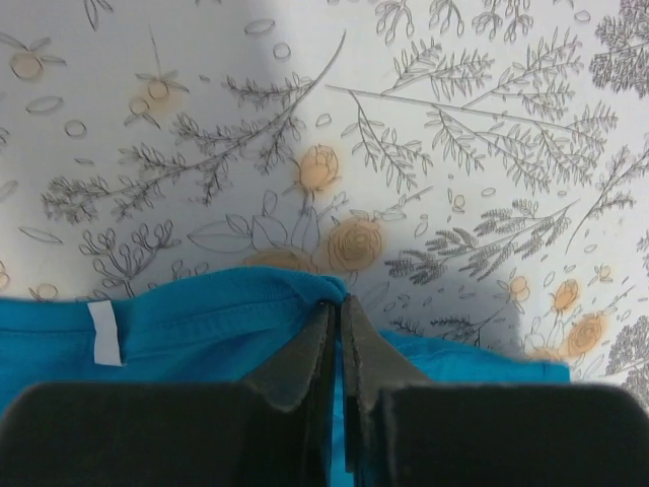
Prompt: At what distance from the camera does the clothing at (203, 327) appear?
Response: about 0.176 m

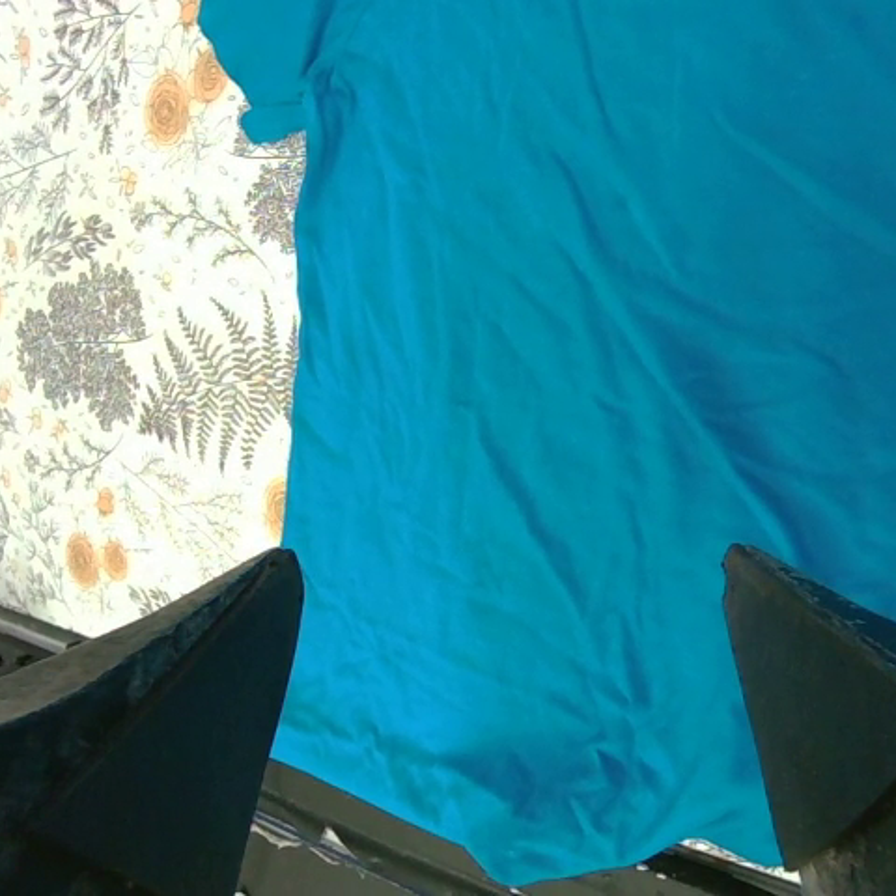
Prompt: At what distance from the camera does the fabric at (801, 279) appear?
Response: about 0.279 m

